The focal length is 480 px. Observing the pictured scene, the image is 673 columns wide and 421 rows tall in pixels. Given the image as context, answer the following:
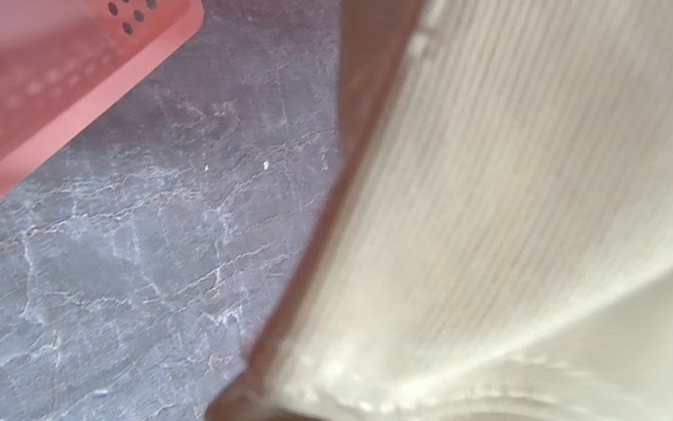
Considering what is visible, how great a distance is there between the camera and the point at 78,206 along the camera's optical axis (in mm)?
274

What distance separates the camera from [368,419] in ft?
0.239

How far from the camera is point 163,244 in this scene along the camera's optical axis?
0.318 metres

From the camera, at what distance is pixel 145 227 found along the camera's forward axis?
0.309m

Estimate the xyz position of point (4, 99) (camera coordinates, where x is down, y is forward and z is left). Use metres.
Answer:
(-0.060, 0.243, 0.193)

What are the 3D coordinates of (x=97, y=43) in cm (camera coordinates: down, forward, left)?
(-10.6, 29.6, 16.2)

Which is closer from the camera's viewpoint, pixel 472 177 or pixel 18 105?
pixel 472 177

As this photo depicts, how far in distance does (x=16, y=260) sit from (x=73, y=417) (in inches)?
3.50

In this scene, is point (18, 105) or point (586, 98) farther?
point (18, 105)

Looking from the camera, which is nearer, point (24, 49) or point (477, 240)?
point (477, 240)

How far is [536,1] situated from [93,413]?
291mm

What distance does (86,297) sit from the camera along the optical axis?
0.880 ft

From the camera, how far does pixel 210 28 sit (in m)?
0.393

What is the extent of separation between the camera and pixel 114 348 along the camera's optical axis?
10.92 inches

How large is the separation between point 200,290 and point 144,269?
4.6cm

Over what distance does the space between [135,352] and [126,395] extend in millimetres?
24

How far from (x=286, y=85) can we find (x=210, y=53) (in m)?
0.089

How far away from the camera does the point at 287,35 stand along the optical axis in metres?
0.473

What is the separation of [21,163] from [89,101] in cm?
4.5

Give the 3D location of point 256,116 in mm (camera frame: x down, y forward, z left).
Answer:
(-78, 416, 72)

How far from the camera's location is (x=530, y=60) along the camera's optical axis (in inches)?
2.22
